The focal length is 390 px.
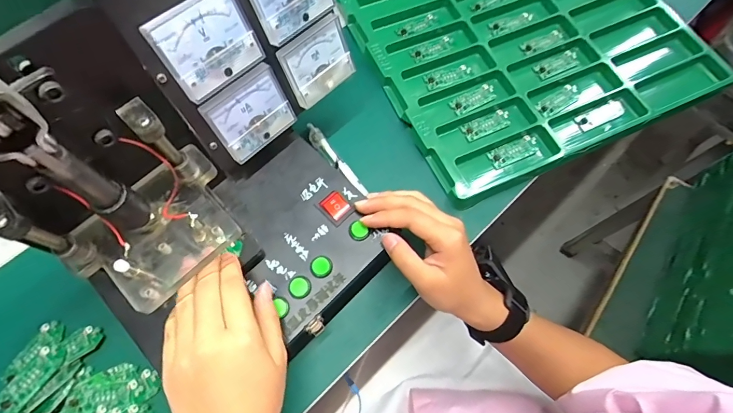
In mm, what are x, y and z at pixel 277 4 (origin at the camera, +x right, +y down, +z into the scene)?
(-68, -153, 295)

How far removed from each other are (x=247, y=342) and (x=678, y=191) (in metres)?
0.819

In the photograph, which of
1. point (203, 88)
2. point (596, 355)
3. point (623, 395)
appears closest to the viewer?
point (203, 88)

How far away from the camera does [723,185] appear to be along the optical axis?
27.48 inches

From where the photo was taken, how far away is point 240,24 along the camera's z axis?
281 mm

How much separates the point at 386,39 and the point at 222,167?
261 mm

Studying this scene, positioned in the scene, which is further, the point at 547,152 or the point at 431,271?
the point at 547,152

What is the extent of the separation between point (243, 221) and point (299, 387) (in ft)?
0.518

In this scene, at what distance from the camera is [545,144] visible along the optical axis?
423 millimetres

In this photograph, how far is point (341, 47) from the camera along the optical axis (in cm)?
35.4

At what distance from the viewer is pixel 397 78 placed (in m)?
0.444

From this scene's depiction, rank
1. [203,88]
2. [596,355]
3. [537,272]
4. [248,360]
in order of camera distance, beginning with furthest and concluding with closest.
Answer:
[537,272] > [596,355] > [203,88] > [248,360]

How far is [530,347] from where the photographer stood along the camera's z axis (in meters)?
0.379

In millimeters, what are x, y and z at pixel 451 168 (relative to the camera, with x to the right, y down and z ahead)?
(88, -39, 399)

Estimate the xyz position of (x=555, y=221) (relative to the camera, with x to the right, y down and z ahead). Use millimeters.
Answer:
(530, 43, 1089)

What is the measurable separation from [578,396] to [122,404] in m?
0.402

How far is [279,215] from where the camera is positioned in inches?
13.48

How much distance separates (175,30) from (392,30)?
0.301 metres

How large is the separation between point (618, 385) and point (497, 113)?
29.0 cm

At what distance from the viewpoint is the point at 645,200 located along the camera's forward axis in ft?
2.605

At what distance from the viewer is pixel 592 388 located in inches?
13.75

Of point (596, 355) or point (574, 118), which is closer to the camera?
point (596, 355)

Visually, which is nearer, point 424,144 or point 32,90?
point 32,90
